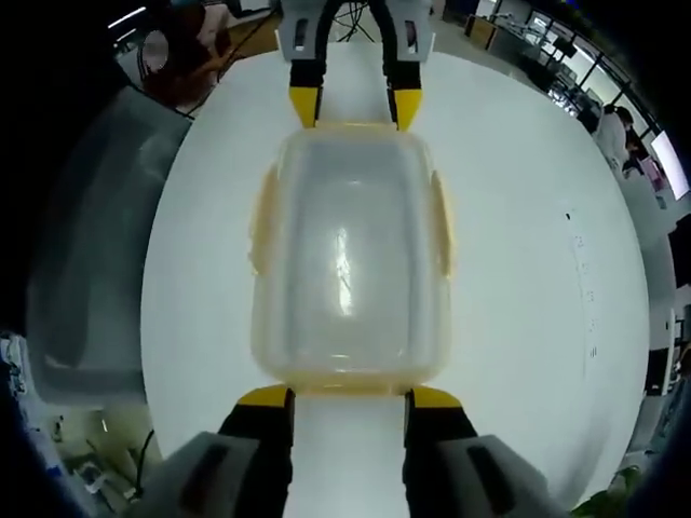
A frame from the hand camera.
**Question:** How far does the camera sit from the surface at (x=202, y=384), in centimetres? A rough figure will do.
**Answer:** 17 centimetres

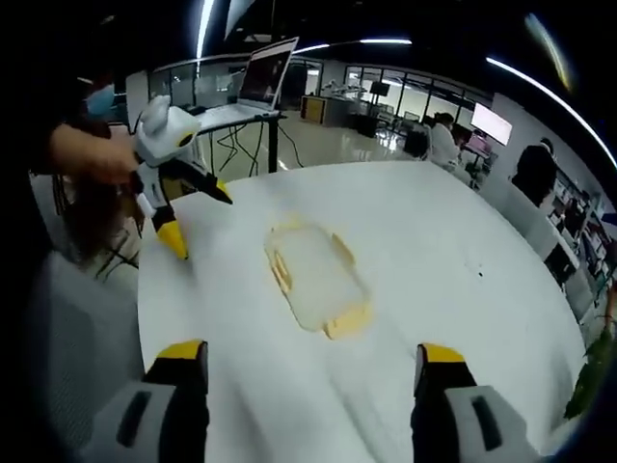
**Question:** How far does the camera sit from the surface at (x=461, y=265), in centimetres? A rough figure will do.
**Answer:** 33 centimetres

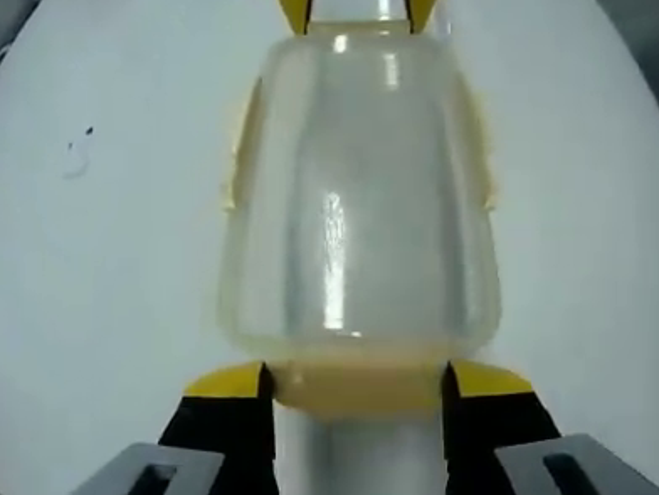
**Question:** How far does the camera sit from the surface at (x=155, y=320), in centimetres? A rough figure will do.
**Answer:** 25 centimetres

